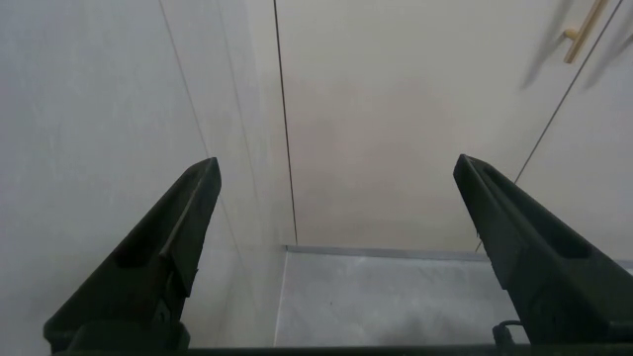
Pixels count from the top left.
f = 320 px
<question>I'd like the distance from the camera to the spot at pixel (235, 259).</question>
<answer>Roughly 40.8 centimetres.</answer>
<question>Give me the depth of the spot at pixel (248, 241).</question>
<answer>Roughly 46.7 centimetres.</answer>
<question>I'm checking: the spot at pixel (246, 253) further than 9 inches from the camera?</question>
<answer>Yes.</answer>
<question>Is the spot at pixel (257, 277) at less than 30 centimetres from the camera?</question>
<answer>No.</answer>
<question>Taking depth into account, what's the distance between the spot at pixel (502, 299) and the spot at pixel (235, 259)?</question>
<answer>Roughly 66.0 centimetres.</answer>
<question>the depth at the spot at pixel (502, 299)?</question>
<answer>Roughly 74.9 centimetres.</answer>
